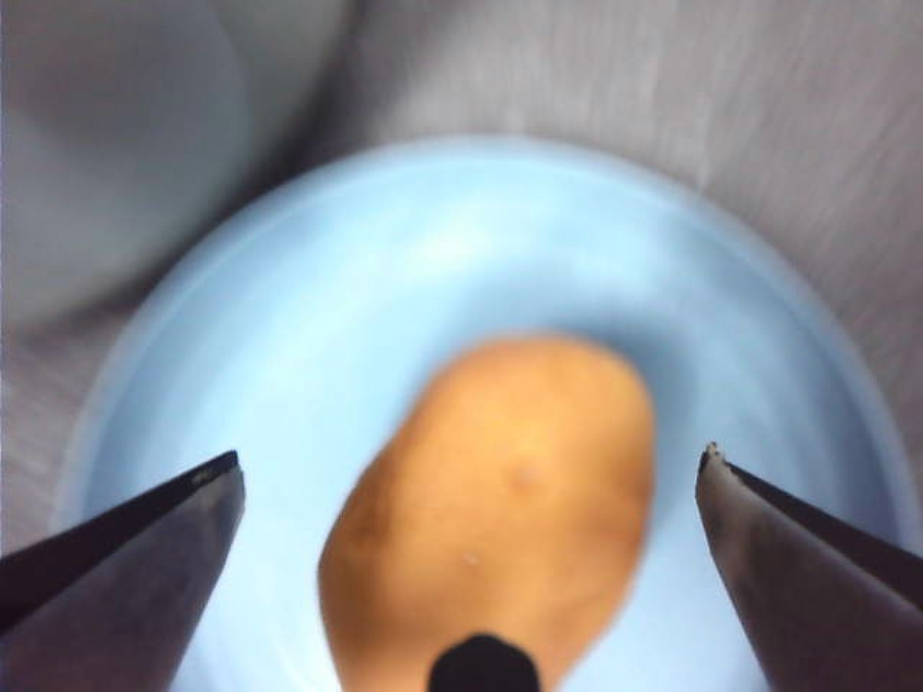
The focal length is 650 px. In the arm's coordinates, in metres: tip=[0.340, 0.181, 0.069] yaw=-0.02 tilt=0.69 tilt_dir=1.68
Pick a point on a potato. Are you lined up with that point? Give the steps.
Potato: at (495, 519)
Going straight down, the gripper lands at: (472, 469)
Gap right in the picture ~ 0.005 m
Gap up in the picture ~ -0.011 m
Picture right, in the arm's axes = (cos(yaw), sin(yaw)) = (cos(-0.02), sin(-0.02)) = (1.000, -0.020)
Picture up, in the arm's axes = (-sin(yaw), cos(yaw)) = (0.020, 1.000)
Move = gap right * picture right + gap up * picture up = 0.005 * (1.000, -0.020) + (-0.011) * (0.020, 1.000) = (0.005, -0.011) m
New position = tip + move = (0.340, 0.181) + (0.005, -0.011) = (0.345, 0.170) m
Length of the move = sqrt(0.005**2 + (-0.011)**2) = 0.012 m
Lined up (within 0.02 m)? 0.012 < 0.02, so yes
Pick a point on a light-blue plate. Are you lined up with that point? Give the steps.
Light-blue plate: at (293, 338)
Going straight down, the gripper lands at: (472, 469)
Gap right in the picture ~ -0.057 m
Gap up in the picture ~ 0.043 m
Picture right, in the arm's axes = (cos(yaw), sin(yaw)) = (cos(-0.02), sin(-0.02)) = (1.000, -0.020)
Picture up, in the arm's axes = (-sin(yaw), cos(yaw)) = (0.020, 1.000)
Move = gap right * picture right + gap up * picture up = -0.057 * (1.000, -0.020) + 0.043 * (0.020, 1.000) = (-0.056, 0.044) m
New position = tip + move = (0.340, 0.181) + (-0.056, 0.044) = (0.284, 0.225) m
Length of the move = sqrt((-0.056)**2 + 0.044**2) = 0.071 m
Lined up (within 0.02 m)? 0.071 >= 0.02, so no
